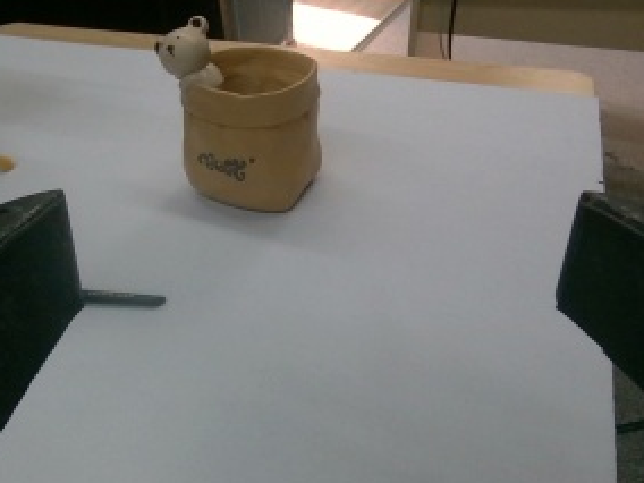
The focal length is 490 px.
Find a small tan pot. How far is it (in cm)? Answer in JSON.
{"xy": [250, 143], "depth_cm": 26.8}
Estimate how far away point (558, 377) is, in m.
0.198
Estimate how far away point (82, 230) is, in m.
0.300
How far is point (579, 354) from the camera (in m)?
0.206
